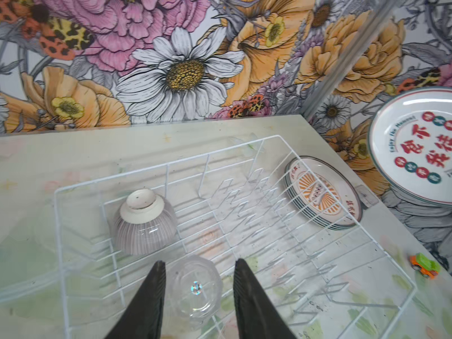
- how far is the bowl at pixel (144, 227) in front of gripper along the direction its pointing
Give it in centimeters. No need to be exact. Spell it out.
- sixteen centimetres
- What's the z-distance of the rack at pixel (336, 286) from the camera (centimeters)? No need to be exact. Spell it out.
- thirty-eight centimetres
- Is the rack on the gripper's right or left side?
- right
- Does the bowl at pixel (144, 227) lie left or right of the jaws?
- left
